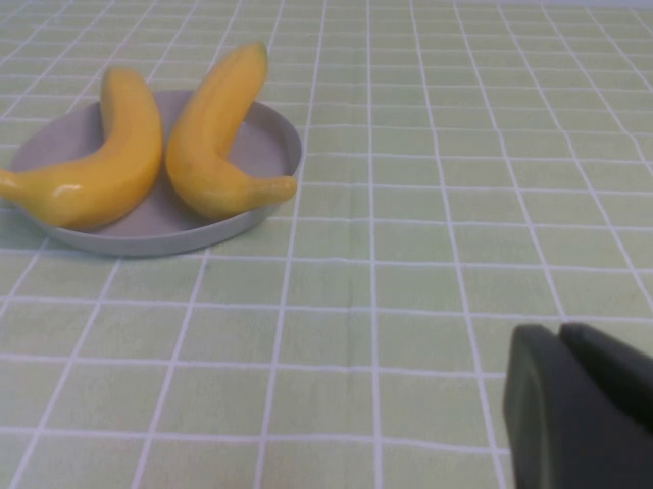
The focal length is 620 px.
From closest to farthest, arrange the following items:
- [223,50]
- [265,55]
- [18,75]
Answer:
[265,55], [18,75], [223,50]

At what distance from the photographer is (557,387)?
9.1 centimetres

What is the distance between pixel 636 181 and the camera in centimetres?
42.5

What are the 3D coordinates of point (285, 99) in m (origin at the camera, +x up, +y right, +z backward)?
(0.134, -0.033, -0.524)

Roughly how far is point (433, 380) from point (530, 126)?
274 millimetres

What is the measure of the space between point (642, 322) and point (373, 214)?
0.534 ft

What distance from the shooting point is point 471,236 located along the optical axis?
1.236ft

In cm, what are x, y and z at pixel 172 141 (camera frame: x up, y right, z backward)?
(7.4, -9.5, -39.0)

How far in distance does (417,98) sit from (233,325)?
0.30m

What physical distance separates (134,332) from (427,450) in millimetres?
155

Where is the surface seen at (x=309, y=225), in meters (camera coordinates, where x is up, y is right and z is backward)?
(0.020, -0.009, -0.385)

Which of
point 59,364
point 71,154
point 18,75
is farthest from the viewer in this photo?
point 18,75

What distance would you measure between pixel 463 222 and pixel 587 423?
31.4 cm

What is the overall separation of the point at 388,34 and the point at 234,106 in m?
0.28

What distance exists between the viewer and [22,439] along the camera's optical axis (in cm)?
26.7

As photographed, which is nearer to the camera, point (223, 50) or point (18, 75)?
point (18, 75)

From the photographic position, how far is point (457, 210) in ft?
1.31

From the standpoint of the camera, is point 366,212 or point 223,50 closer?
point 366,212

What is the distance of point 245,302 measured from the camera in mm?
332

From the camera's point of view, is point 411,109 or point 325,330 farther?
point 411,109

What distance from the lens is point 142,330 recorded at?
316 mm

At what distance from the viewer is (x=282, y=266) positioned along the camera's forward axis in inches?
13.96

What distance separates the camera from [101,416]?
0.905ft
